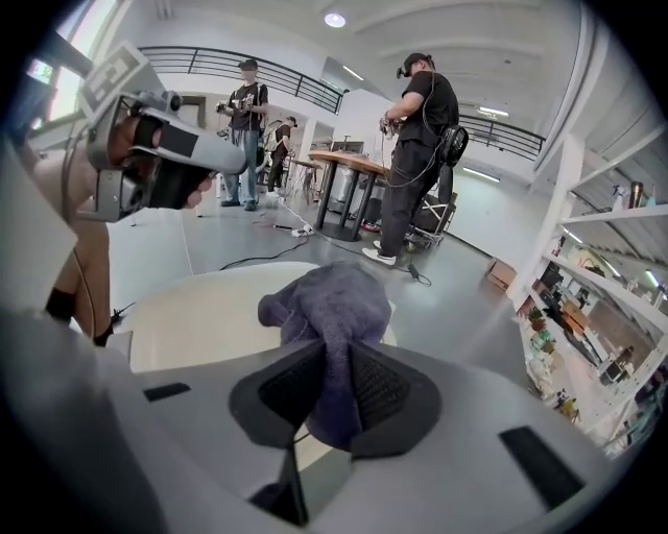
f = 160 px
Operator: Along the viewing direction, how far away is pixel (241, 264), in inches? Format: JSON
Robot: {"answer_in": 32.7}
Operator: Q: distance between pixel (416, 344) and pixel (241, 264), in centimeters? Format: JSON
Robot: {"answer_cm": 101.5}
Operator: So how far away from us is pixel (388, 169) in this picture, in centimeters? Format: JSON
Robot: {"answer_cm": 112.6}
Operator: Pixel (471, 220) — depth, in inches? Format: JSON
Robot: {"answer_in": 154.3}
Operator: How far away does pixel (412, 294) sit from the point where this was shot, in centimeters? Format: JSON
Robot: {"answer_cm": 100.4}
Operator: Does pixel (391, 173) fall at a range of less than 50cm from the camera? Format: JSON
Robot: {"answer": false}
